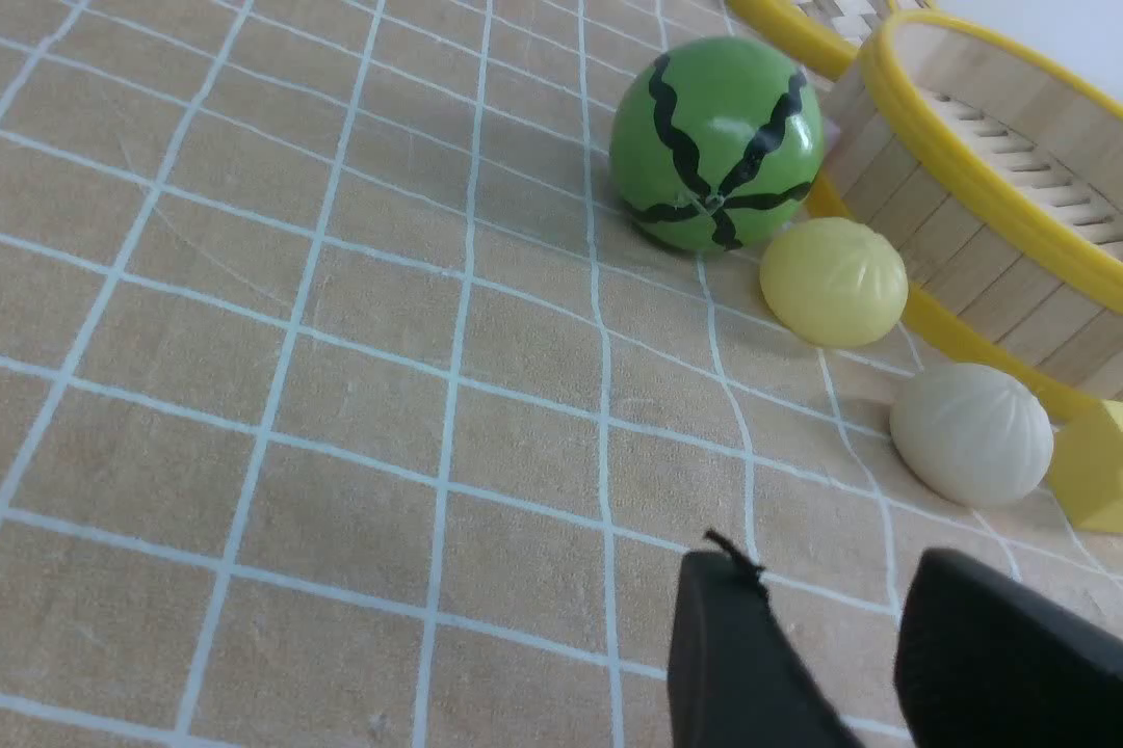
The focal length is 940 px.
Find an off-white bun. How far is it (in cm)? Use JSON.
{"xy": [971, 433], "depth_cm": 31.2}
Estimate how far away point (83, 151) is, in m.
0.280
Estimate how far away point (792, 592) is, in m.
0.269
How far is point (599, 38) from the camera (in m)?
0.473
